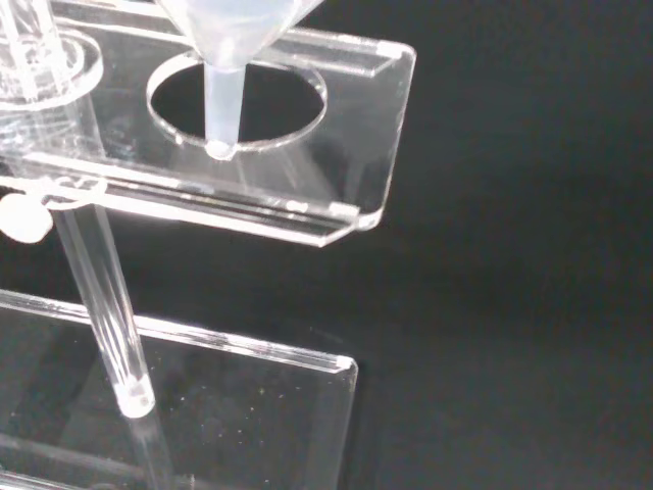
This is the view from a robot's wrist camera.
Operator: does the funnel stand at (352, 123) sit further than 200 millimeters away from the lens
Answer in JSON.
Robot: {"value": false}
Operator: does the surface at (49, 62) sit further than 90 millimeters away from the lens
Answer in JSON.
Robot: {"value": true}
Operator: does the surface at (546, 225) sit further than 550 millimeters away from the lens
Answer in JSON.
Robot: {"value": false}
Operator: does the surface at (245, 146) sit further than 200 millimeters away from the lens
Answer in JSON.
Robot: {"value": false}
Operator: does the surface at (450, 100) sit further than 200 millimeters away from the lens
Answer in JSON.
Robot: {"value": true}
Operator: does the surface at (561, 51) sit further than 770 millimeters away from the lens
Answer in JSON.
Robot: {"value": false}
